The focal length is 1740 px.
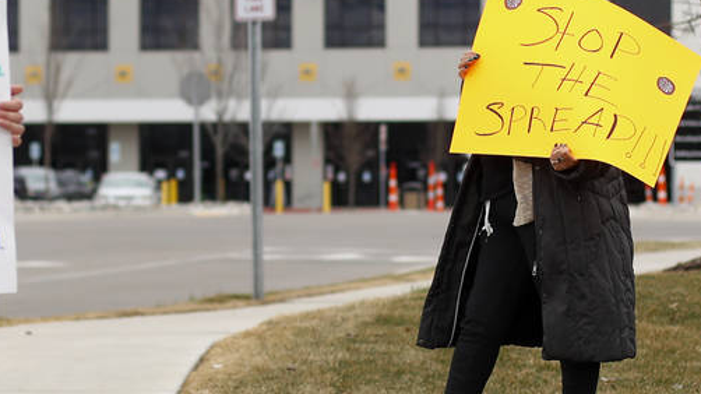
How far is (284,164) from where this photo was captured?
59902 millimetres

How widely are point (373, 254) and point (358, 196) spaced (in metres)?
36.3

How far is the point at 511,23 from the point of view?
6.24m

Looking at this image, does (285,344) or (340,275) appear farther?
(340,275)

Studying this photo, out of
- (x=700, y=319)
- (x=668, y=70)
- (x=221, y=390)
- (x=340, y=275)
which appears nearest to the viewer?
(x=668, y=70)

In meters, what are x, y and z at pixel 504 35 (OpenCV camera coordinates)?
(0.55, -0.57, 6.22)

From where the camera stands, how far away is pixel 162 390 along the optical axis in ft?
27.2

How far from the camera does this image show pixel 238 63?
57442 mm

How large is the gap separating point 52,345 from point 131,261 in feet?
39.1

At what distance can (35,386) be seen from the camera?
28.1 ft

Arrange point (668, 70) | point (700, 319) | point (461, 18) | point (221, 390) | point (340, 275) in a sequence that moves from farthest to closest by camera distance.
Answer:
point (461, 18) > point (340, 275) > point (700, 319) > point (221, 390) > point (668, 70)

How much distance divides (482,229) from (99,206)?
3974cm

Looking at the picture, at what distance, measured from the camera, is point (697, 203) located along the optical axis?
48.7 meters

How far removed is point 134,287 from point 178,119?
4068cm

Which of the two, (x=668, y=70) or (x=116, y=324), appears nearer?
(x=668, y=70)

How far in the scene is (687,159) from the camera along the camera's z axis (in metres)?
48.9

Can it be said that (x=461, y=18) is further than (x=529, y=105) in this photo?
Yes

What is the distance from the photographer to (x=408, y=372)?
868 centimetres

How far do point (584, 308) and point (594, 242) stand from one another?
235 mm

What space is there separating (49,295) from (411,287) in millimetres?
3526

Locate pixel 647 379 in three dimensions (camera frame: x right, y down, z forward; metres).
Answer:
(1.41, 0.86, 8.28)

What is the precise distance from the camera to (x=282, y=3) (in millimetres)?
57084

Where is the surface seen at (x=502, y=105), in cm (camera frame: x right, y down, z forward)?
(53, -32, 612)
